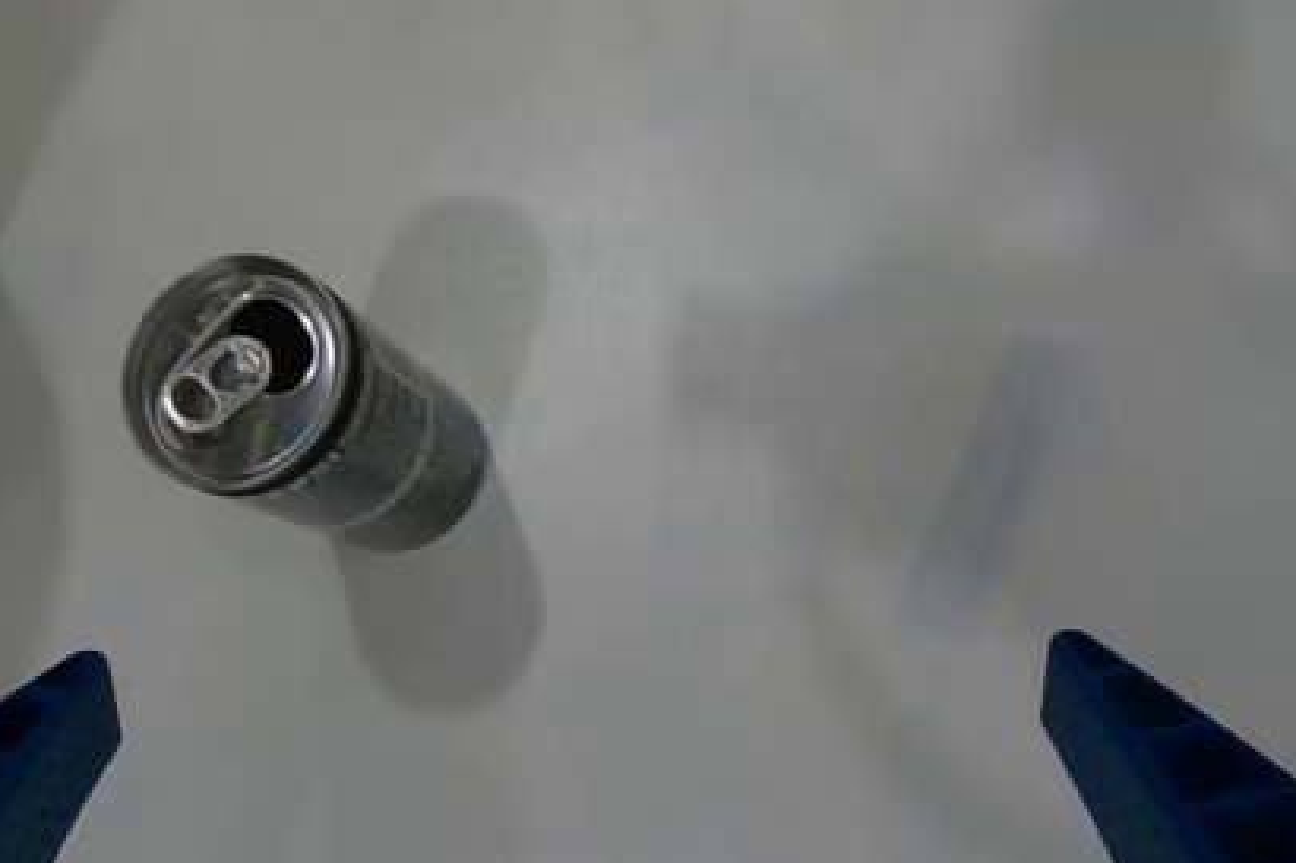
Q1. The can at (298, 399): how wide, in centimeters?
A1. 4.6

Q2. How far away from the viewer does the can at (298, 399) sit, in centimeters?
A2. 26.4

